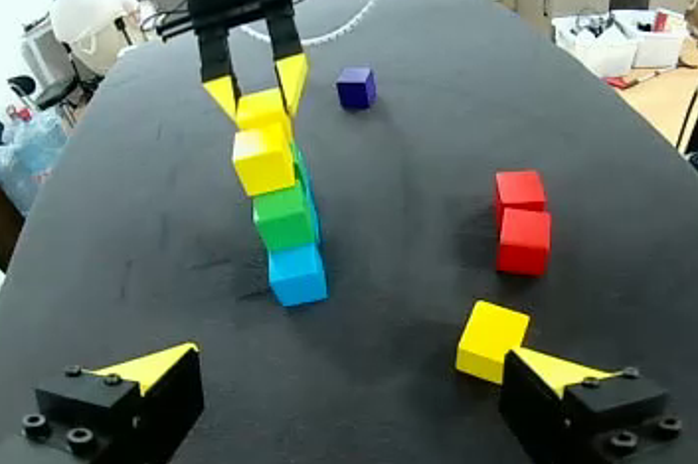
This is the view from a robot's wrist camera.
Where along the depth axis is the purple cube at 358,91, counting from the camera?
It's 0.402 meters away.

Jaw opening for the green cube at 279,212?
It's about 0.034 meters across.

Compare the depth of the small red cube at 524,230 and the yellow cube at 495,330; which is closer to the camera?
The yellow cube.

